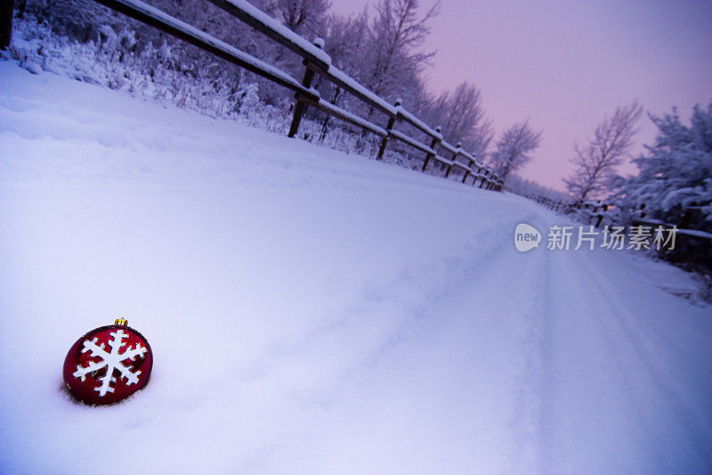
- What depth does the camera see pixel (106, 402) at (feet)? Answer in JSON.
- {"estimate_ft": 3.5}
- Of the fence post at pixel (307, 85) and pixel (16, 284), which has the smaller depth? Answer in JSON.
- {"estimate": "pixel (16, 284)"}
- Check: pixel (24, 157) nearer than 3 ft to camera? Answer in JSON.
- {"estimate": false}
- Where along the depth axis is pixel (43, 407), counting from the camera (feet)? Answer in JSON.
- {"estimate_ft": 3.3}
